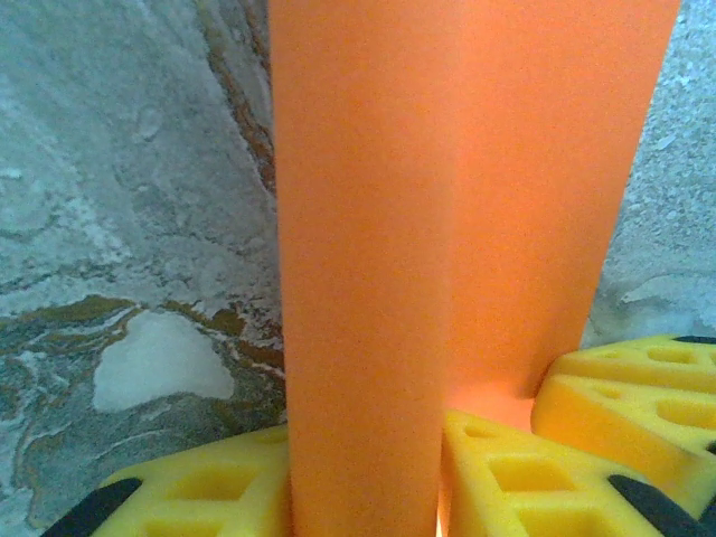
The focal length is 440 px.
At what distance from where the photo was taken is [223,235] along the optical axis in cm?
6.8

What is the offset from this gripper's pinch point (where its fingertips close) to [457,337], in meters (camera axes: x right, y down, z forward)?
(0.019, -0.020, 0.001)

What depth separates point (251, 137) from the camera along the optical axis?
64 mm

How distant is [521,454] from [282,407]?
0.043m

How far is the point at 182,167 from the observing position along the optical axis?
6.2cm

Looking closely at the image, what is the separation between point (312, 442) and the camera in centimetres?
5.7

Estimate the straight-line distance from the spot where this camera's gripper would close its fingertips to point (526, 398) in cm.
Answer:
4.3

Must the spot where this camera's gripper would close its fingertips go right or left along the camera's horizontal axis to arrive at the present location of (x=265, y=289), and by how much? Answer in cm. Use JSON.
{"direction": "left", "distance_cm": 1.8}

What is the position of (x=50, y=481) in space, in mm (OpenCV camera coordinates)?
(-50, 34, 70)

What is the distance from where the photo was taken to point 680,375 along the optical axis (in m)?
0.096

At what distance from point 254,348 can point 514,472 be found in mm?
48

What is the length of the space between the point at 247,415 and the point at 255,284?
0.085 feet

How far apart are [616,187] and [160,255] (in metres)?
0.094

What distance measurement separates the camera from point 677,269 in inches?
4.69

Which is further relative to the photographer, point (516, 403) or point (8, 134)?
point (516, 403)

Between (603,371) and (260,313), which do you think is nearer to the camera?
(260,313)

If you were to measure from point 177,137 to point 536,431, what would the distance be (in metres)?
0.098

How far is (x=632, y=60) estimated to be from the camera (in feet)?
0.283

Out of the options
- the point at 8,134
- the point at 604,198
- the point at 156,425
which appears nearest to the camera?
the point at 8,134

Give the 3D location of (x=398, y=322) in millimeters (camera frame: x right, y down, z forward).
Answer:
(4, 6, 52)

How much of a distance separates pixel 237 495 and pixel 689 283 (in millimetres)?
130

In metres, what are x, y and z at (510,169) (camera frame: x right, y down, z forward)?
(0.028, -0.019, 0.083)

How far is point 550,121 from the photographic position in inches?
3.27

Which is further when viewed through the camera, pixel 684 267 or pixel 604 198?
pixel 684 267

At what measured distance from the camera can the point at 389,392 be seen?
0.054 metres

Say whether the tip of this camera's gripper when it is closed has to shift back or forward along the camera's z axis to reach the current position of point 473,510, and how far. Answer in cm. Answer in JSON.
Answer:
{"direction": "back", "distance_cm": 3.4}

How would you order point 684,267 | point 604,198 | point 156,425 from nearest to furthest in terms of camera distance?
1. point 156,425
2. point 604,198
3. point 684,267
